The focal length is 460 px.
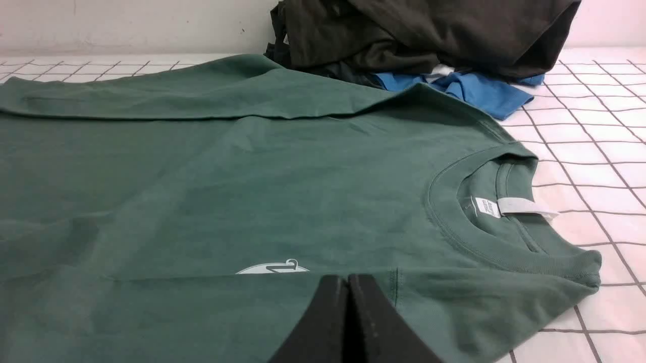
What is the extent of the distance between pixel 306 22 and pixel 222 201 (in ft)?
1.049

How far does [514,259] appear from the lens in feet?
1.105

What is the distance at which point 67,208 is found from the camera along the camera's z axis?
403 millimetres

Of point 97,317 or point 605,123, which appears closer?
point 97,317

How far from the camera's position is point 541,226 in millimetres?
367

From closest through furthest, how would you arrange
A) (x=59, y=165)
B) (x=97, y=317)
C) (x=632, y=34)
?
1. (x=97, y=317)
2. (x=59, y=165)
3. (x=632, y=34)

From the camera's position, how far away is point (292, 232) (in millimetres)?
376

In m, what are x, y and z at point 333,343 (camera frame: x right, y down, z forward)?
(0.000, 0.028, 0.082)

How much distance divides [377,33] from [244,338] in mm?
440

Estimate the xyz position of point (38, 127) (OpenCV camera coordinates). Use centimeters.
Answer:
(-33.6, -7.1, 52.5)

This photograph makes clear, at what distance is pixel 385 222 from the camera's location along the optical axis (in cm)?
38.1

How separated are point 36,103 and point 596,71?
0.734 m

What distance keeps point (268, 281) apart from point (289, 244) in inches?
1.72

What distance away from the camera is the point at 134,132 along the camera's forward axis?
1.675 feet

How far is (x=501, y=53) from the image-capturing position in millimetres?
588

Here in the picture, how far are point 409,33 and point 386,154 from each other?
206mm

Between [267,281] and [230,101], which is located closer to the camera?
[267,281]

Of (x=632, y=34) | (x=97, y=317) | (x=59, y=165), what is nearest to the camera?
(x=97, y=317)

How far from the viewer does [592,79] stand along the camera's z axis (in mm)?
606

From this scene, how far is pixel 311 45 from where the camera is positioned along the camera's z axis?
0.626 m

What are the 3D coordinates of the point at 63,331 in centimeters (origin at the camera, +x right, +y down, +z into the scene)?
(-17.1, 9.0, 29.2)

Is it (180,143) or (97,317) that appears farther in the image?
(180,143)

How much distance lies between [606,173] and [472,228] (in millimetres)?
158
